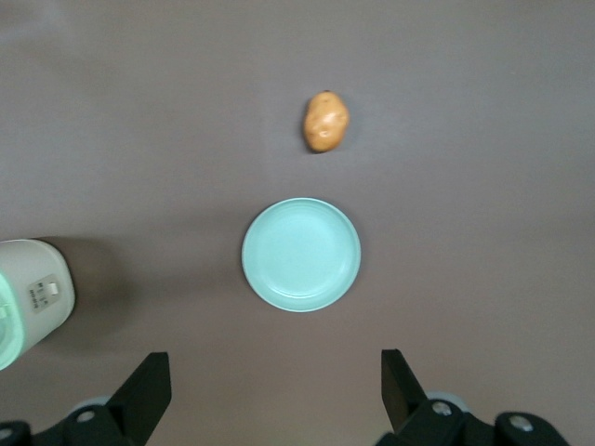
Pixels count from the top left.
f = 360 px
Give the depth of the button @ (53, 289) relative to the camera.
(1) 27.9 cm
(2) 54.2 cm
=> 2
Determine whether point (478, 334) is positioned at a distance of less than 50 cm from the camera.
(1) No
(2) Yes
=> 1
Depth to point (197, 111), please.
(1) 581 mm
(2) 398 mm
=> 1
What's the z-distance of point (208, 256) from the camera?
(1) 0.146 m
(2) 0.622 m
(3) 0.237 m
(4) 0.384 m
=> 2
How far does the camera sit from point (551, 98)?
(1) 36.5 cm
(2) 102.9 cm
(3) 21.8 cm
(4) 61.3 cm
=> 4
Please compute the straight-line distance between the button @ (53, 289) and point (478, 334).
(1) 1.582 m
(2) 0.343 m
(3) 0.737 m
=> 3
